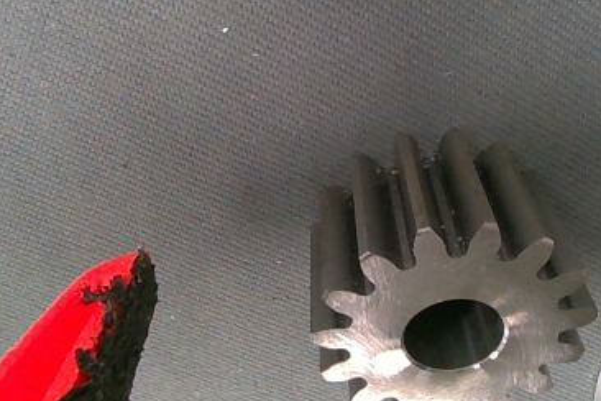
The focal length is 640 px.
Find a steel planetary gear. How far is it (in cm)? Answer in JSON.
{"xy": [447, 319], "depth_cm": 10.0}
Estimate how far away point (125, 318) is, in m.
0.081
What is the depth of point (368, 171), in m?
0.102
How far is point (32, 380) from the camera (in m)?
0.067
